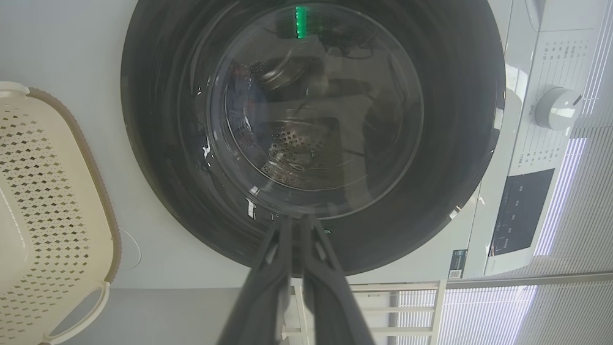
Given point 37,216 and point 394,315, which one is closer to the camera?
point 37,216

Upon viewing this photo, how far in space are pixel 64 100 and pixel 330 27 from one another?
37.9 cm

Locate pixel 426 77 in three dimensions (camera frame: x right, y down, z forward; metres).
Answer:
(0.147, -0.115, 0.369)

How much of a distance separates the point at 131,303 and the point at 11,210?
35.3cm

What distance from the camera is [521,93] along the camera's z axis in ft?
1.249

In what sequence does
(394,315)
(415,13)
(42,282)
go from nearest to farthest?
(415,13) < (42,282) < (394,315)

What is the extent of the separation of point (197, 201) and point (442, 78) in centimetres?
36.2

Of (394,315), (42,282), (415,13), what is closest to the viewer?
(415,13)

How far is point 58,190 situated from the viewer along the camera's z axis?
43.3 centimetres

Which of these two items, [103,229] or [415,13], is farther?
[103,229]

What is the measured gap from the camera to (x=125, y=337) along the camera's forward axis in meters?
0.636

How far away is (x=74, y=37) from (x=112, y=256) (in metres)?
0.314

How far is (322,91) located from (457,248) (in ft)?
1.095

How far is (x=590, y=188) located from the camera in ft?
2.053

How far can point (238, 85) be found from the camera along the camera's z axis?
15.99 inches

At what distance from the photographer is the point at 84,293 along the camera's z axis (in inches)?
15.74

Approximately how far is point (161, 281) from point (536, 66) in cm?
68.0

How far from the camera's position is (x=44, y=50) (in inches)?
15.19

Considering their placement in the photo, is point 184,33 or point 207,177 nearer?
point 184,33

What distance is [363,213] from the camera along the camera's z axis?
1.480ft

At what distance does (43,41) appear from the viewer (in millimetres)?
381

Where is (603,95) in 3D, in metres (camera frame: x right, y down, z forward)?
(0.528, -0.138, 0.513)

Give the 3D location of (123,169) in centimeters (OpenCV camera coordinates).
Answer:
(-28.1, -0.5, 45.2)
